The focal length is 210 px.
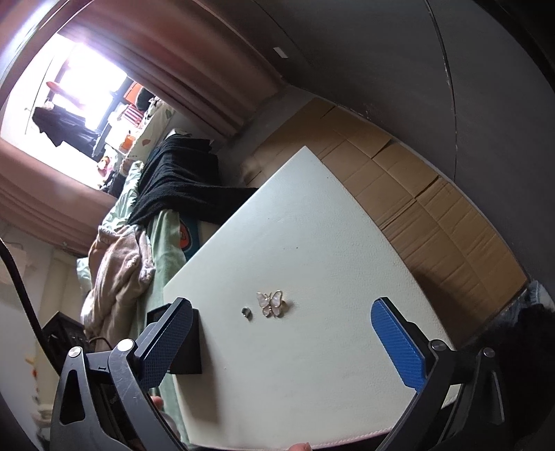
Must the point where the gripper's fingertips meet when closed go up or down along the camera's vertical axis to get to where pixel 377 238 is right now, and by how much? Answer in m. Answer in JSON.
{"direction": "up", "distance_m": 0.036}

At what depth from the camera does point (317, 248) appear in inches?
9.16

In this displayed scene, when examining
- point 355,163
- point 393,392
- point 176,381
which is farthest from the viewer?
point 355,163

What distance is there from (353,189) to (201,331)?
672mm

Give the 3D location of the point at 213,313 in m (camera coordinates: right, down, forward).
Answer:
(-0.105, 0.117, 0.308)

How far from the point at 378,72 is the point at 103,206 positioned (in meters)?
2.13

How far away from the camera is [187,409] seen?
0.868 feet

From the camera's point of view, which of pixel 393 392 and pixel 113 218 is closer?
pixel 393 392

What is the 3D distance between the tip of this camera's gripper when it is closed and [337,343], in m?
0.10

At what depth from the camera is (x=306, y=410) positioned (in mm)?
167

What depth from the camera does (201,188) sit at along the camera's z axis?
0.82 m

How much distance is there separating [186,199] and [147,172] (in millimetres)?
535

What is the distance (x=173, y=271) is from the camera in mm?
529

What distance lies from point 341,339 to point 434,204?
0.58 metres

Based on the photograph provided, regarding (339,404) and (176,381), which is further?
(176,381)

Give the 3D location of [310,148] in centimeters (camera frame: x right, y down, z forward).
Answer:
(14.3, -43.1, 95.9)

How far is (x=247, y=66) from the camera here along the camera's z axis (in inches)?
42.95

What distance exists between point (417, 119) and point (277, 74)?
4.009ft

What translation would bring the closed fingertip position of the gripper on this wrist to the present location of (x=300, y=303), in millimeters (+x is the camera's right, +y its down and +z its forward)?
(20, 33, 94)

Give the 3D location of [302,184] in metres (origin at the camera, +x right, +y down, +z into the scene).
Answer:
(0.029, -0.072, 0.279)

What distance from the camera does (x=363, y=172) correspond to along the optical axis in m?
0.73

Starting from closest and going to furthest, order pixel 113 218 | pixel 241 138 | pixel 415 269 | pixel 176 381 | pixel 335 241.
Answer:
1. pixel 335 241
2. pixel 176 381
3. pixel 415 269
4. pixel 113 218
5. pixel 241 138

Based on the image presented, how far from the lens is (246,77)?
1156mm

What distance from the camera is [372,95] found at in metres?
0.58

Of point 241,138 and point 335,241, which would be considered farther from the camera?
point 241,138

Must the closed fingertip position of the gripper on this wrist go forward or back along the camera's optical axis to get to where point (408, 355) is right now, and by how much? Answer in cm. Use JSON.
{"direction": "back", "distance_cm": 6.3}

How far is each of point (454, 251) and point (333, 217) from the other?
486mm
